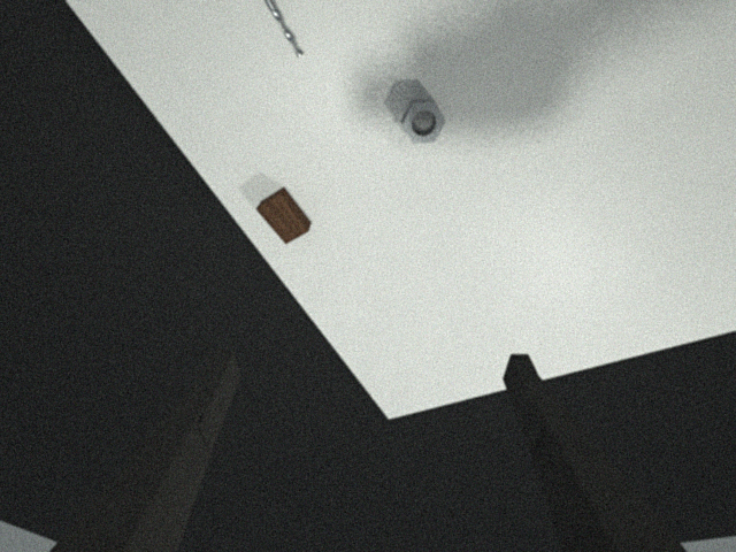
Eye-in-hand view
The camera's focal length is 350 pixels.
Operator: Would you say the block at (284, 215) sits under 0.2 m away from the camera? (yes/no)
Robot: No
Operator: What's the distance to the spot at pixel (97, 301) from the camera position (metres)? Answer in a sentence.
Robot: Measured from the camera, the spot at pixel (97, 301) is 1.57 m away.
Operator: Which is closer to where the photo was taken from, the spot at pixel (245, 472) or the nut at (431, 130)? Answer in a sentence.
Robot: Comparing the spot at pixel (245, 472) with the nut at (431, 130), the nearer to the camera is the nut at (431, 130).
